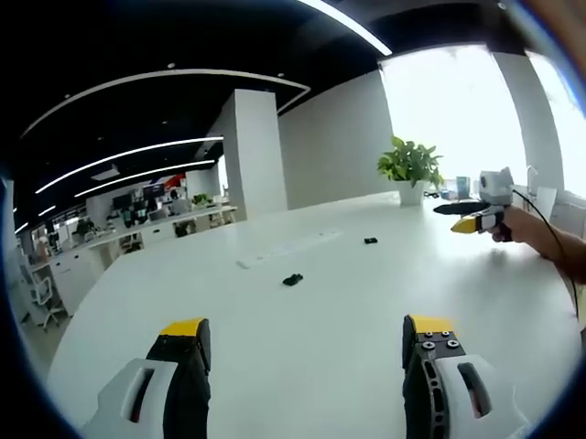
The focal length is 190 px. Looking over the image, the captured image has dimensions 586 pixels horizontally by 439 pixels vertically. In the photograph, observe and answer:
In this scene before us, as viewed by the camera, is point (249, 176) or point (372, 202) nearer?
point (372, 202)

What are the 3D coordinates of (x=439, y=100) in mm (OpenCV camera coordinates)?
(1630, -1552, 1468)

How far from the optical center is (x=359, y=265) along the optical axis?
0.322 metres

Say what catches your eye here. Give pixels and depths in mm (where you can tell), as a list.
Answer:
- pale flat strip [288, 250]: 446 mm
- potted plant [408, 167]: 784 mm
- cable [548, 224]
- white pillar [251, 152]: 2456 mm
- white table [303, 366]: 139 mm

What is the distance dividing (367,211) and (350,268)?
544 millimetres

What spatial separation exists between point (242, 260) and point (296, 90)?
129.27 inches

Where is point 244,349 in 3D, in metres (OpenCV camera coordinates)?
(-0.057, 0.120, 0.162)

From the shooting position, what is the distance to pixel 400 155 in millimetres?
848

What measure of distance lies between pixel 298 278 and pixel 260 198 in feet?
8.168

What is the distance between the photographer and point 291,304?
0.782 ft

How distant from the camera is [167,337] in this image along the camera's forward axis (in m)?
0.069

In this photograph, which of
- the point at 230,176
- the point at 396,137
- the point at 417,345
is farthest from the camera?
the point at 230,176

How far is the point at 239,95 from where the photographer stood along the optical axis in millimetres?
2153

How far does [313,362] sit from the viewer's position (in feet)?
0.468

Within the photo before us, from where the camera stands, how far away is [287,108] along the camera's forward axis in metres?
3.172

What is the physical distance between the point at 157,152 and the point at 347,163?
4.819 metres

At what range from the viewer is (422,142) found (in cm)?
186.0

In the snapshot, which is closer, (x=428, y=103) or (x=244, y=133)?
(x=428, y=103)
